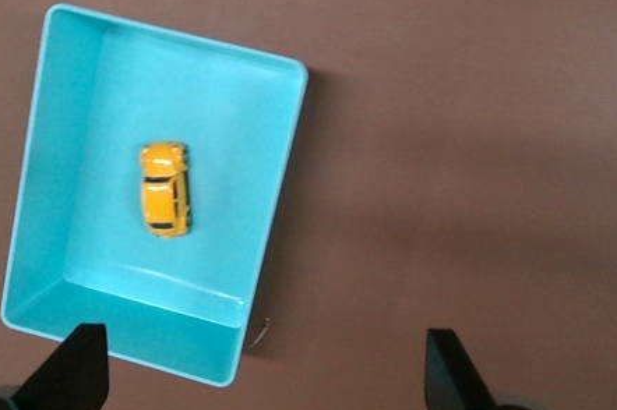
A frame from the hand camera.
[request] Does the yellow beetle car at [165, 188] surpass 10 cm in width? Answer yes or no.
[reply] no
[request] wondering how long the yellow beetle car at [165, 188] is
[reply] around 10.3 cm
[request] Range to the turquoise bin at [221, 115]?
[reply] around 58.1 cm
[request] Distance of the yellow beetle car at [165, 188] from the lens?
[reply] around 56.2 cm
